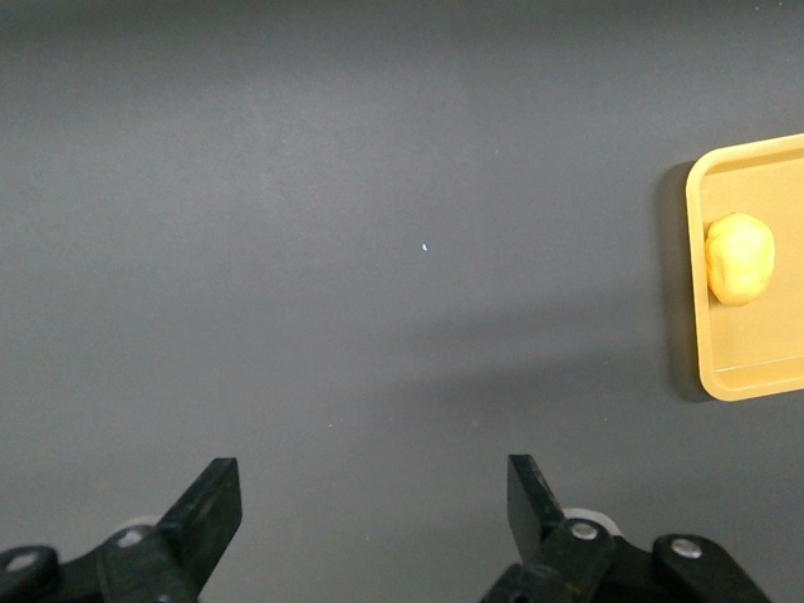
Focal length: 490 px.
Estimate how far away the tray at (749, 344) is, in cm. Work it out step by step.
Real span ≈ 26.1 cm
Opposite edges: (745, 145), (745, 398)
Apparent span = 398 - 145 = 253 px
Distance from the camera = focal length * real span / apparent span = 490 * 26.1 / 253 = 50.5 cm
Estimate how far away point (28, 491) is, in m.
0.536
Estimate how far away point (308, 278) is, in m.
0.507
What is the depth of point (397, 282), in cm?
51.0
